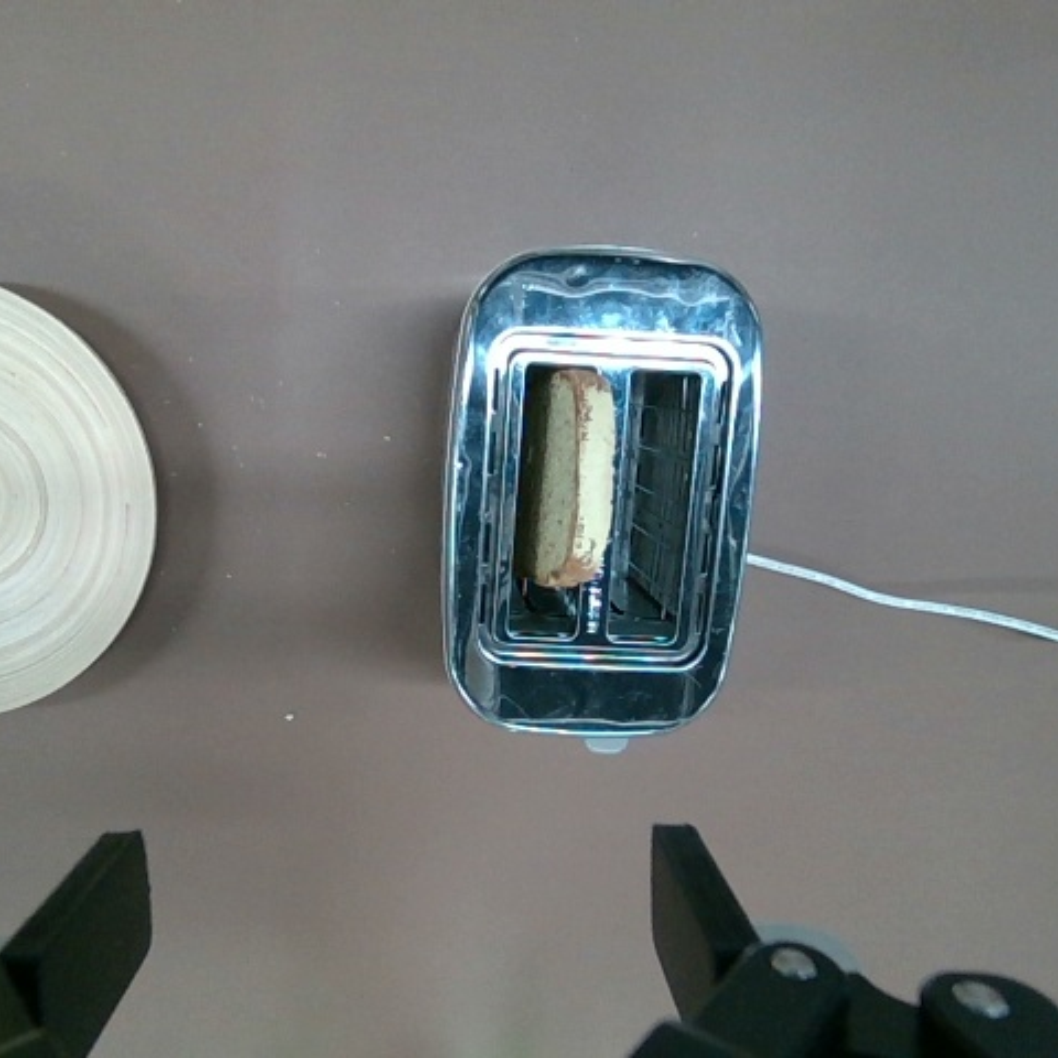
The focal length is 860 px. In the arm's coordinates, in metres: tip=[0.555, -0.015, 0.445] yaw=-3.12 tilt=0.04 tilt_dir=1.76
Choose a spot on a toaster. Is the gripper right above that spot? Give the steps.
Toaster: at (607, 679)
Where the gripper would land: (431, 517)
Gap right in the picture ≈ 0.093 m
Gap up in the picture ≈ -0.062 m
Picture right, in the arm's axes = (cos(yaw), sin(yaw)) = (cos(-3.12), sin(-3.12)) = (-1.000, -0.022)
Picture up, in the arm's axes = (-sin(yaw), cos(yaw)) = (0.022, -1.000)
Move = gap right × picture right + gap up × picture up = 0.093 × (-1.000, -0.022) + (-0.062) × (0.022, -1.000) = (-0.094, 0.060) m
New position = tip + move = (0.555, -0.015) + (-0.094, 0.060) = (0.461, 0.045) m
Distance to move = √((-0.094)² + 0.060²) = 0.112 m
Lined up (within 0.02 m)? 0.112 ≥ 0.02, so no
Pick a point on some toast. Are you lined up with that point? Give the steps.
Toast: at (569, 474)
Where the gripper would land: (431, 517)
Gap right in the picture ≈ 0.068 m
Gap up in the picture ≈ 0.048 m
Picture right, in the arm's axes = (cos(yaw), sin(yaw)) = (cos(-3.12), sin(-3.12)) = (-1.000, -0.022)
Picture up, in the arm's axes = (-sin(yaw), cos(yaw)) = (0.022, -1.000)
Move = gap right × picture right + gap up × picture up = 0.068 × (-1.000, -0.022) + 0.048 × (0.022, -1.000) = (-0.067, -0.049) m
New position = tip + move = (0.555, -0.015) + (-0.067, -0.049) = (0.488, -0.064) m
Distance to move = √((-0.067)² + (-0.049)²) = 0.083 m
Lined up (within 0.02 m)? 0.083 ≥ 0.02, so no
